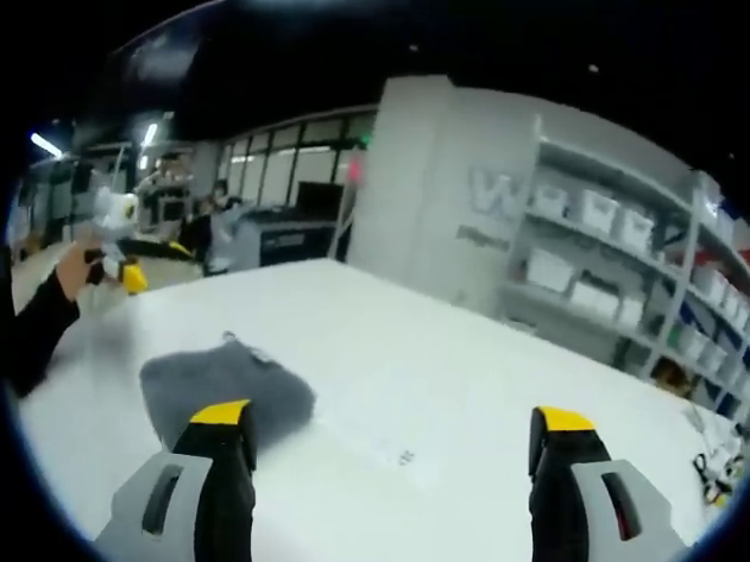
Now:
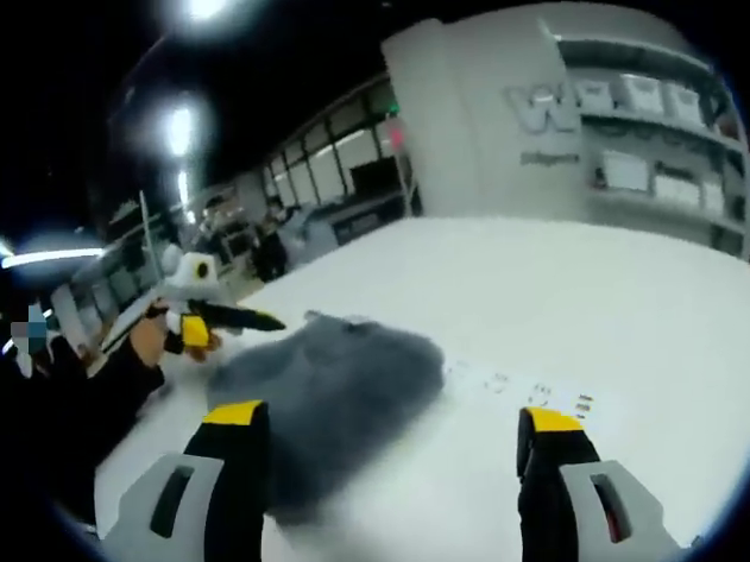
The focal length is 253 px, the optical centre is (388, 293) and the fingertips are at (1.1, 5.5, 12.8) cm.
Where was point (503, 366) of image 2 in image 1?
[360, 418]
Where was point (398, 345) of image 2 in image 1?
[289, 387]
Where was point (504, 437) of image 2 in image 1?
[343, 476]
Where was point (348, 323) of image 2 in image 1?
[256, 357]
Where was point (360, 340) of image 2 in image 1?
[262, 374]
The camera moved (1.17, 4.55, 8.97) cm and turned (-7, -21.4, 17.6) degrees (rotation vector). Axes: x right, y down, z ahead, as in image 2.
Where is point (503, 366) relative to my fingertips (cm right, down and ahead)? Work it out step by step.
In image 1: (360, 418)
Lens distortion: too large to triangulate
Estimated depth ≈ 21.9 cm
Right of the camera ≈ 11.1 cm
Down from the camera ≈ 7.0 cm
Offset = (right, down, depth) - fingertips = (11.1, 7.0, 21.9) - (1.1, 5.5, 12.8) = (10.0, 1.5, 9.1) cm
Between the fingers? no
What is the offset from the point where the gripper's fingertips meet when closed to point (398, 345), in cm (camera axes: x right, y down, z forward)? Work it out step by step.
In image 1: (289, 387)
Lens distortion: too large to triangulate
Estimated depth ≈ 20.4 cm
Right of the camera = (x - centre x) · depth / focal length = (398 - 388) · 20.4 / 253 = 0.8 cm
Down from the camera = (y - centre y) · depth / focal length = (345 - 293) · 20.4 / 253 = 4.2 cm
Offset = (right, down, depth) - fingertips = (0.8, 4.2, 20.4) - (1.1, 5.5, 12.8) = (-0.3, -1.3, 7.6) cm
Between the fingers? no
